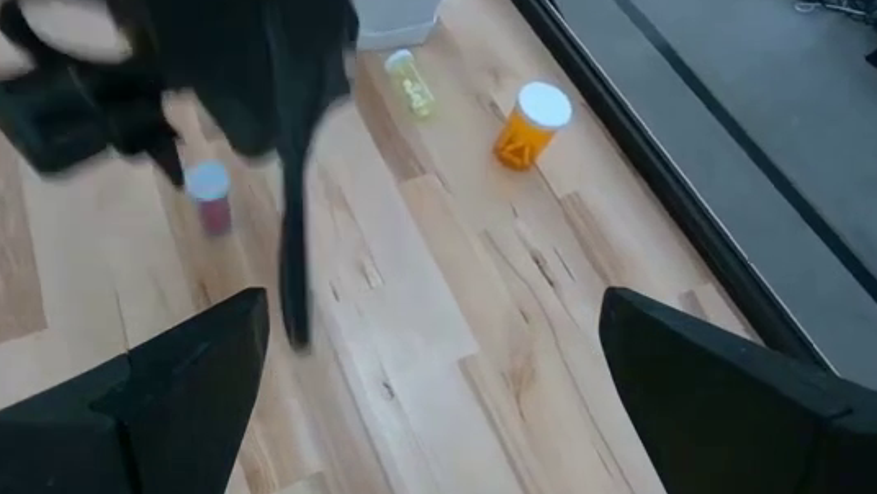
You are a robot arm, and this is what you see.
[INFO] horizontal and vertical fingertip correction for the small yellow-green vial at pixel <401, 69>: Left by 1 mm, then up by 13 mm.
[INFO] forward gap from the gripper tips along the tool axis to the small yellow-green vial at pixel <401, 69>: 411 mm.
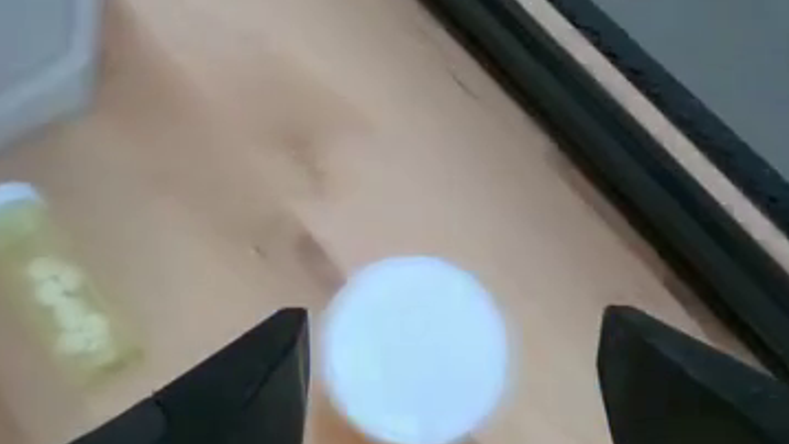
[INFO] forward gap from the gripper tips along the tool axis to the white cap at pixel <414, 322>: 51 mm.
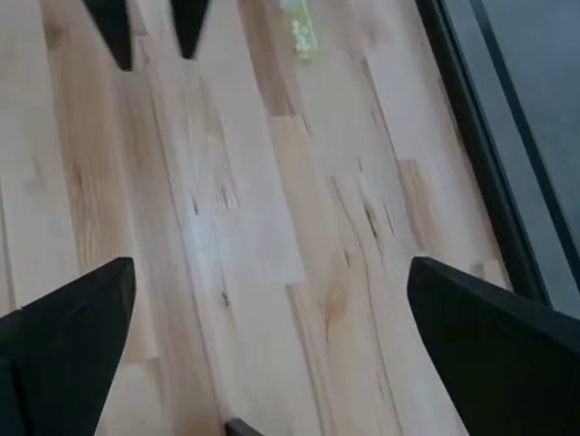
[INFO] forward gap from the gripper tips along the tool axis to the yellow-green vial at pixel <294, 1>: 362 mm.
